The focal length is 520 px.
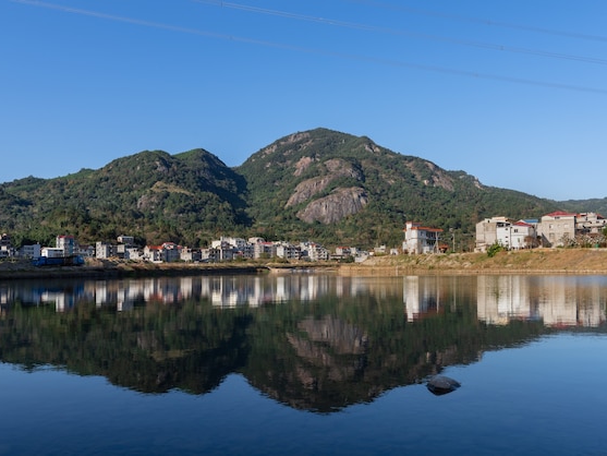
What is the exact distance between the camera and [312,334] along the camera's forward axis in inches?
1214

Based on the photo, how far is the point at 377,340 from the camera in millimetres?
28009

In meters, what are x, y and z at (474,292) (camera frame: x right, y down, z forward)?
(18.52, 7.04, 56.17)

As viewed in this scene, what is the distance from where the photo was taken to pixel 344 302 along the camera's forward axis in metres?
49.7

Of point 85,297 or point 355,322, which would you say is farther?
point 85,297

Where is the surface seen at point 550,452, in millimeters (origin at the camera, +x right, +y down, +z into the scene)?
(6155, 5578, 12936)

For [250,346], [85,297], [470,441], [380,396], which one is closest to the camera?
[470,441]

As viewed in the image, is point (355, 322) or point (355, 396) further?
point (355, 322)

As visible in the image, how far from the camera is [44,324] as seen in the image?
1444 inches

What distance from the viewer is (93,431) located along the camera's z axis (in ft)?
48.9

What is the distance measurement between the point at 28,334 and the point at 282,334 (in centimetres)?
1629

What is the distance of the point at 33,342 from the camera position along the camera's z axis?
29877 millimetres

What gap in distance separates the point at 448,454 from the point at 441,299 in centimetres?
3788

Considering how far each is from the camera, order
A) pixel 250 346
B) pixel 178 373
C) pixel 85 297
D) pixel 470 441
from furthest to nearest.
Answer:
pixel 85 297, pixel 250 346, pixel 178 373, pixel 470 441

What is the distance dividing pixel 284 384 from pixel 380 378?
380 cm

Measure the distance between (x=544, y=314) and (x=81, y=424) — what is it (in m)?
32.4

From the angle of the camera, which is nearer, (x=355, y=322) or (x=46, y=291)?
(x=355, y=322)

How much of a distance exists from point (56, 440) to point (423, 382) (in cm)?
1263

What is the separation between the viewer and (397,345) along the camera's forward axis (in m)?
26.7

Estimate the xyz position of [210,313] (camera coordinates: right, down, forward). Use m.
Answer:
(-7.61, 7.04, 42.30)

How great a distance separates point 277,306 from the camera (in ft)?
158

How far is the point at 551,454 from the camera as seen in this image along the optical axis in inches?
504

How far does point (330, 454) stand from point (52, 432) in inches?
323
